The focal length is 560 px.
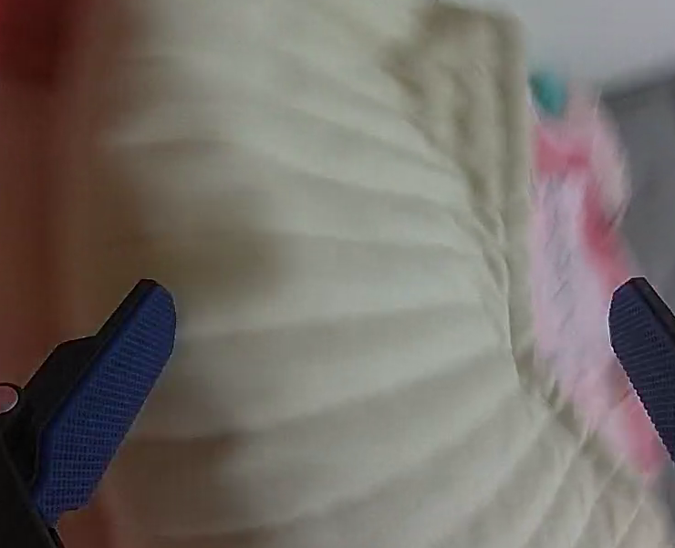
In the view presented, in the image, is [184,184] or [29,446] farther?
[184,184]

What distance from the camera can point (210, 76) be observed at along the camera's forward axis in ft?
0.54

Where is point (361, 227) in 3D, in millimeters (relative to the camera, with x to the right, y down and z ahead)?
(9, -17, 206)

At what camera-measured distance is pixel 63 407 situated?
2.89 inches

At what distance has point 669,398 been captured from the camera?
8.2cm

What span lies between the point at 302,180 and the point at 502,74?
149 millimetres

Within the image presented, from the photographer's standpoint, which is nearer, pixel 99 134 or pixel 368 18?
pixel 99 134

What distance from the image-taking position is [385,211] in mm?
220

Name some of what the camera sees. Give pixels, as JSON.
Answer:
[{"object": "cream garment", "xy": [321, 249]}]

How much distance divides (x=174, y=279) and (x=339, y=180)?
0.08m

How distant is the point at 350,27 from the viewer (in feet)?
0.72

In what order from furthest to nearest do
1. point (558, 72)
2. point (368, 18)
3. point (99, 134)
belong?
point (558, 72)
point (368, 18)
point (99, 134)

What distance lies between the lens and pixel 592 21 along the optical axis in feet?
3.66

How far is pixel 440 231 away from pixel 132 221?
0.473 feet

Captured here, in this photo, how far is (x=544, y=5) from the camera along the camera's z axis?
1017 mm

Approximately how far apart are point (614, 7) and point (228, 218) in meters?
1.25

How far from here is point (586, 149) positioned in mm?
1180

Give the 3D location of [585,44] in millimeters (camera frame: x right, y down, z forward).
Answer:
(635, -566, 1246)
